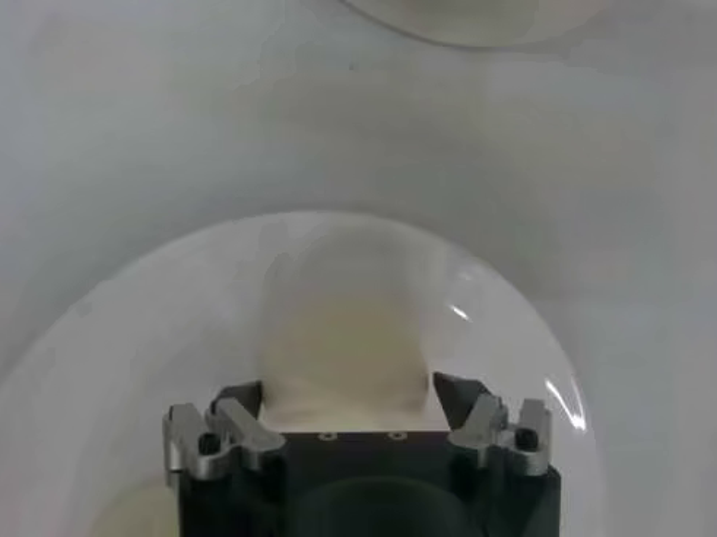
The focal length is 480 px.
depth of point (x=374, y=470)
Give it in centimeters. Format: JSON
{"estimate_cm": 14.5}
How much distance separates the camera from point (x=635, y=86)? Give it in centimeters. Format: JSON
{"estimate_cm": 30.5}
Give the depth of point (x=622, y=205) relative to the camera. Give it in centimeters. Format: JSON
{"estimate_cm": 30.2}
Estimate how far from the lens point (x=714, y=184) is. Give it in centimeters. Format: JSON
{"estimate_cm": 32.4}
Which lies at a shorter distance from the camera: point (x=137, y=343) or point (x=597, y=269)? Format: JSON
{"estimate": "point (x=137, y=343)"}
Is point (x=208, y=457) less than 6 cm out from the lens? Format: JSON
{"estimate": false}
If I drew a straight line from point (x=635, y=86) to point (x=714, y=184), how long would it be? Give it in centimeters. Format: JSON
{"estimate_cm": 8.5}
